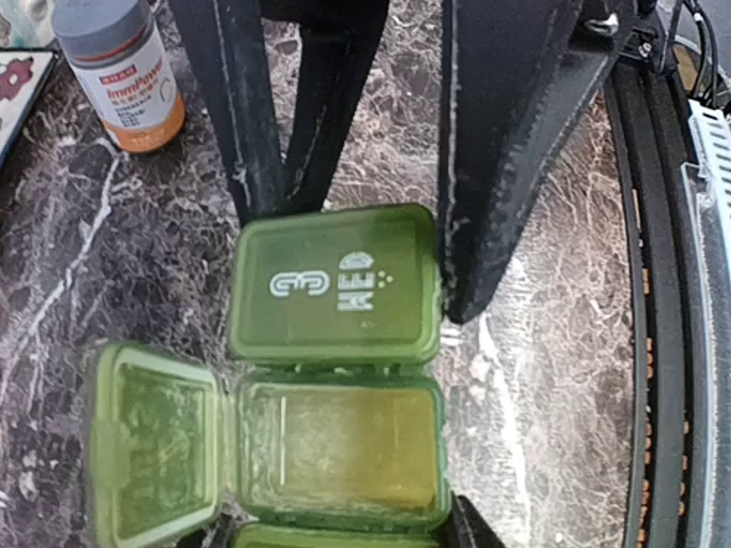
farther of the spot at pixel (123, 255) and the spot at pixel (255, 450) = the spot at pixel (123, 255)
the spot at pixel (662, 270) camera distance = 0.288 m
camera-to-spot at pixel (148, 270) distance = 0.266 m
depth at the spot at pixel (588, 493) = 0.239 m
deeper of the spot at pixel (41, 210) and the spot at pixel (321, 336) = the spot at pixel (41, 210)
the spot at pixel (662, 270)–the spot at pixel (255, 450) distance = 0.296 m
